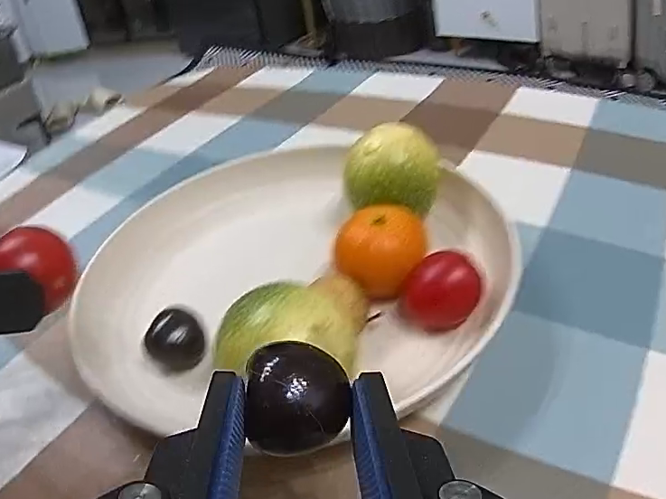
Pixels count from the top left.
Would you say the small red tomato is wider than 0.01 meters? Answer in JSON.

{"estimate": true}

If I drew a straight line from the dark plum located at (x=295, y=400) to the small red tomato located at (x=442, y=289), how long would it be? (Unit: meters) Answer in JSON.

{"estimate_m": 0.105}

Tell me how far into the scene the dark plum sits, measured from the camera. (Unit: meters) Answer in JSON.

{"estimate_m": 0.116}

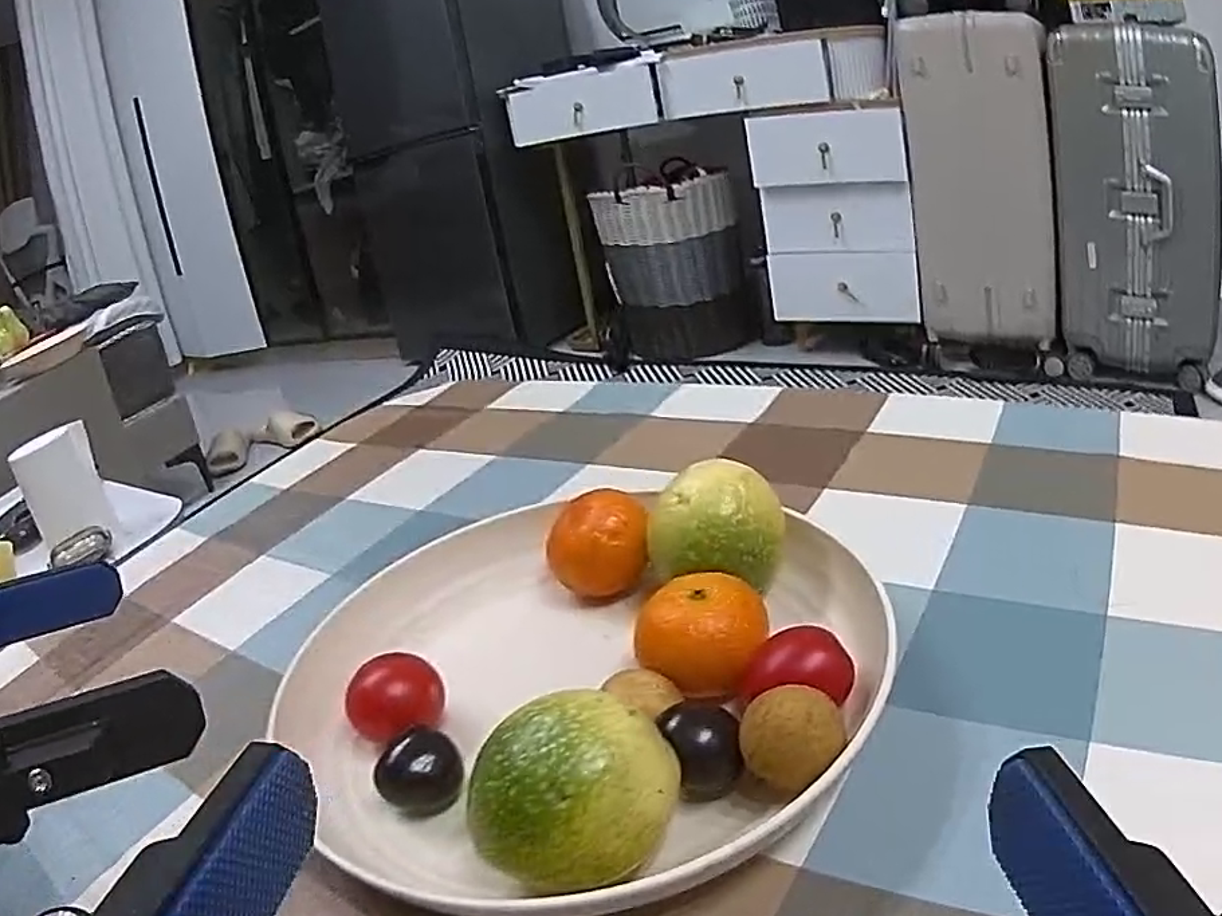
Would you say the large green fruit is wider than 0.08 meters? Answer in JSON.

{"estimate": false}

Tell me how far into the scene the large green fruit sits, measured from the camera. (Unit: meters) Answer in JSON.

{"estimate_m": 0.173}

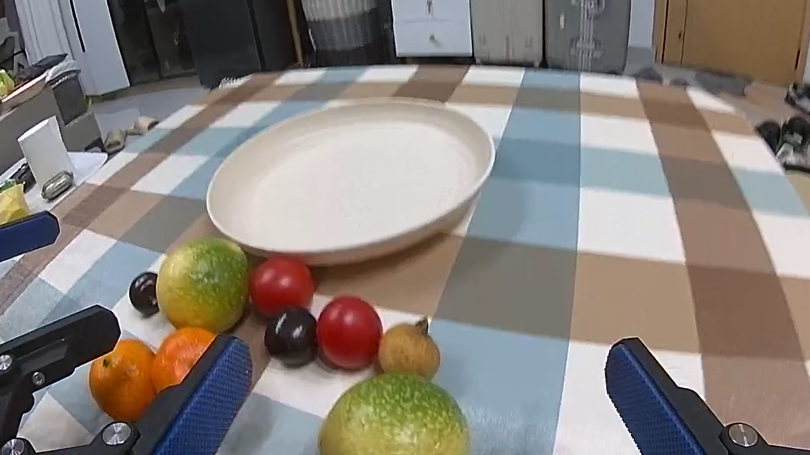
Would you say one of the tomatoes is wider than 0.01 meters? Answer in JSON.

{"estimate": true}

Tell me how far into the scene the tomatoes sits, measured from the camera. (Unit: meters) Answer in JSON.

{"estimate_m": 0.169}

